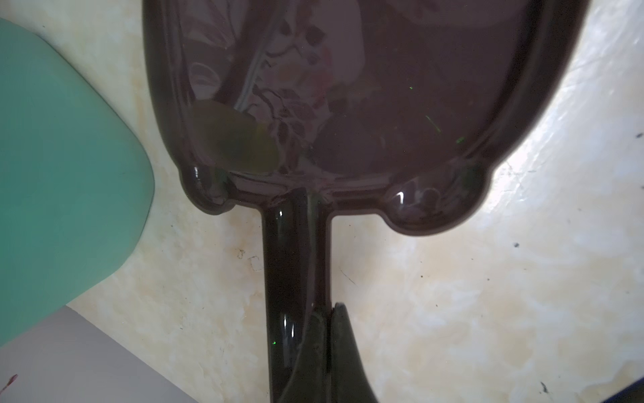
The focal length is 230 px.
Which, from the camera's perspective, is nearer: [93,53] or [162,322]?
[93,53]

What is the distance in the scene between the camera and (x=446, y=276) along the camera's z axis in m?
0.13

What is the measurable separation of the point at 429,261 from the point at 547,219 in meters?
0.06

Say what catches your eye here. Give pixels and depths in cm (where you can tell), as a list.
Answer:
- dark brown dustpan [383,104]
- green bin [62,175]: 13.4 cm

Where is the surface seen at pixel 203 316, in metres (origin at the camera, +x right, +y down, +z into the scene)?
(-0.131, 0.123, 0.239)

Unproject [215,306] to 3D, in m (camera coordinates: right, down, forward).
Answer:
(-0.111, 0.107, 0.226)

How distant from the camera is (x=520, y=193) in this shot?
4.21 inches

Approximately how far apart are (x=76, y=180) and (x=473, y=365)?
0.907 feet

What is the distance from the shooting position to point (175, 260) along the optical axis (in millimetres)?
222

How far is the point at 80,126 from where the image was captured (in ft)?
0.49

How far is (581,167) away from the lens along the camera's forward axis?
3.79 inches

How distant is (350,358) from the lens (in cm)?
6.7

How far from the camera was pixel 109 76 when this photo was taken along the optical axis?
170 mm

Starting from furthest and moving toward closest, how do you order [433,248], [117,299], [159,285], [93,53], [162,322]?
[117,299], [162,322], [159,285], [93,53], [433,248]

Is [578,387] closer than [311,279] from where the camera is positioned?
No

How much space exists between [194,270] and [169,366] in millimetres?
206

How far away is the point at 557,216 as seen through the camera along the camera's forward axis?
105mm

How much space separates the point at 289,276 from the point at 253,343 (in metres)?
0.18
